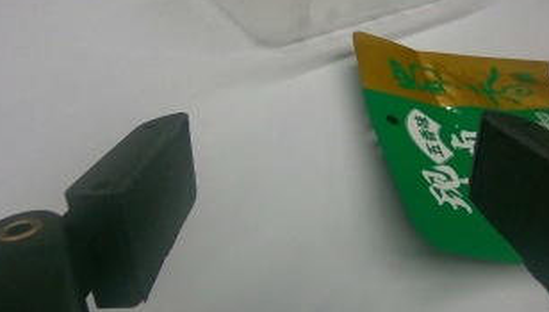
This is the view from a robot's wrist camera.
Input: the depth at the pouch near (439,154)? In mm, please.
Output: 195 millimeters.
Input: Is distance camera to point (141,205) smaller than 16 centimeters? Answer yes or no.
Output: Yes
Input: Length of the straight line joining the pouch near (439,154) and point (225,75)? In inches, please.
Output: About 5.3 inches, straight-line.
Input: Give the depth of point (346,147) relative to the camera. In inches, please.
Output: Looks like 8.2 inches.
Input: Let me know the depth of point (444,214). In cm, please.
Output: About 16.3 centimeters.
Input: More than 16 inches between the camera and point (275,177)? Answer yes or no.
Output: No
